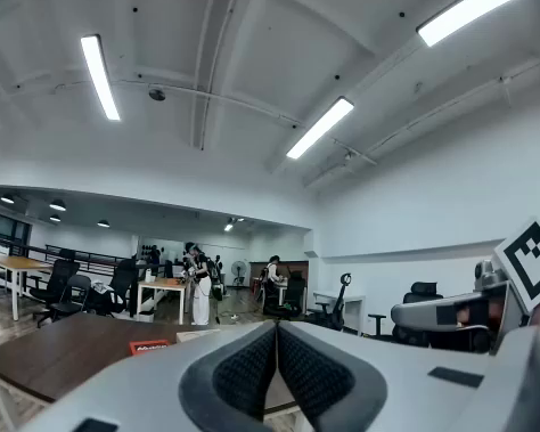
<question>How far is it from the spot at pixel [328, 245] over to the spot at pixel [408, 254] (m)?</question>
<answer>They're about 1.524m apart.</answer>
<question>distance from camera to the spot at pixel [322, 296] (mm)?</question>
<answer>2824mm from the camera.</answer>
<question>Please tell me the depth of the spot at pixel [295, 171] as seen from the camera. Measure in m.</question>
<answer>Around 3.597m.</answer>
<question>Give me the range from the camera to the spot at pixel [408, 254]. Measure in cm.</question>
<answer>Roughly 195.4cm from the viewpoint.</answer>
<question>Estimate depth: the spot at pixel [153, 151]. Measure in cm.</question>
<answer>Maybe 270.6cm.</answer>
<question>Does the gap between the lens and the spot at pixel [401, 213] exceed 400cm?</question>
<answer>no</answer>
